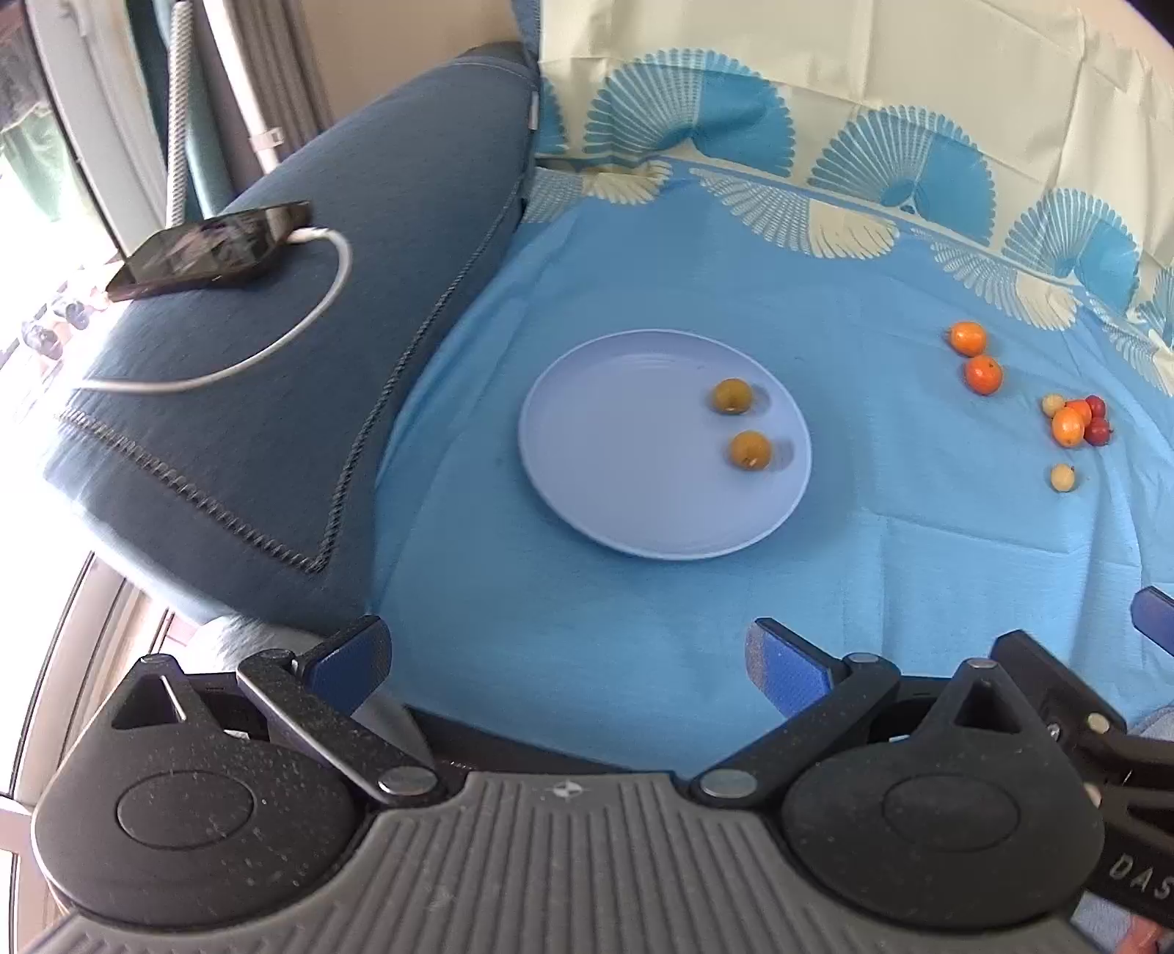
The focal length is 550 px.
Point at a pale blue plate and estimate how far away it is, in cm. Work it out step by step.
Location: (624, 470)
Opposite edges: (519, 416), (810, 474)
Apparent size = √((810 − 519)² + (474 − 416)²) = 297 px
True size ≈ 19.3 cm
Depth = focal length × true size ÷ apparent size = 550 × 19.3 ÷ 297 = 35.7 cm
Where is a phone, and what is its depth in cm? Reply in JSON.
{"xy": [210, 250], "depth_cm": 25.6}
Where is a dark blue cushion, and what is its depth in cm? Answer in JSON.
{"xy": [309, 382], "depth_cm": 27.5}
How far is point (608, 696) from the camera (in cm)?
28.0
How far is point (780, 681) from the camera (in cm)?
11.6
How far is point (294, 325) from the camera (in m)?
0.26
